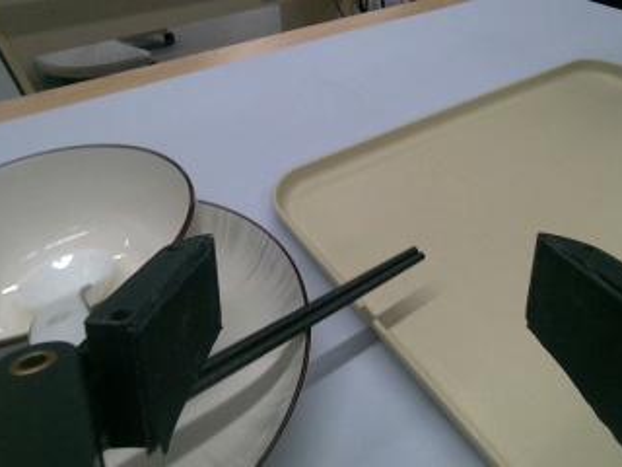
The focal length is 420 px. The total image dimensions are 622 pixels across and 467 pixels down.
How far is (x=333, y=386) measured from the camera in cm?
19.0

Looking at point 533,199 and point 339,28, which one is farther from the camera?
point 339,28

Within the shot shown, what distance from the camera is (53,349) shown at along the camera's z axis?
0.216 ft

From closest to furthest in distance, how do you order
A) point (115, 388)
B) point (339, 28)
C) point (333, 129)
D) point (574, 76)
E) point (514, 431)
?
point (115, 388), point (514, 431), point (333, 129), point (574, 76), point (339, 28)

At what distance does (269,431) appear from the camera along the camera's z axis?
15.5 centimetres

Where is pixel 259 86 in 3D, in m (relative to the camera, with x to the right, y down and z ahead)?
(-0.048, -0.139, 0.403)

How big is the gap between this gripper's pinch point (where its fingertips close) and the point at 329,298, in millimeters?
69

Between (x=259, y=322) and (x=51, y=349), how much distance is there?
0.475 ft

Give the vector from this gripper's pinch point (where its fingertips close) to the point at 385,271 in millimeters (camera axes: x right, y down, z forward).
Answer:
(20, 10, 80)

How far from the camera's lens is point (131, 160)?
0.209 metres

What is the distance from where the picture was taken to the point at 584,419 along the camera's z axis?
0.172 metres

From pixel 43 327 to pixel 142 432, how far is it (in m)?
0.069

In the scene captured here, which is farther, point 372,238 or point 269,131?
point 269,131

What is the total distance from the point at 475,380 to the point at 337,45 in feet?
1.308

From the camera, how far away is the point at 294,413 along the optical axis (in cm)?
18.3

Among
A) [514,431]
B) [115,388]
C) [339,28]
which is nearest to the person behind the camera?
[115,388]

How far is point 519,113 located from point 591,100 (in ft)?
0.253

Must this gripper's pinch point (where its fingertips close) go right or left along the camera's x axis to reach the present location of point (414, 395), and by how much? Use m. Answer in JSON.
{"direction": "right", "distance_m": 0.032}

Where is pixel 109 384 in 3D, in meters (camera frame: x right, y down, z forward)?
(-0.031, 0.023, 0.066)

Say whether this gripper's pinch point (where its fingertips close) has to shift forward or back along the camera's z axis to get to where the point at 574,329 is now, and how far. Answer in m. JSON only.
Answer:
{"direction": "back", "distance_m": 0.032}

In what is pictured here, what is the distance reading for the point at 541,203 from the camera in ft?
0.882

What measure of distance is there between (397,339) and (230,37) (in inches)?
80.29

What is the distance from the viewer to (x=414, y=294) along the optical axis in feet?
0.726

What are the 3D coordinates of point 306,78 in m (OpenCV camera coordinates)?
(-0.004, -0.151, 0.412)

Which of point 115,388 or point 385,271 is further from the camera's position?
point 385,271

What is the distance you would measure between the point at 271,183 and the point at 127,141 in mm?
133

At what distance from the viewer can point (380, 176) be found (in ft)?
0.973
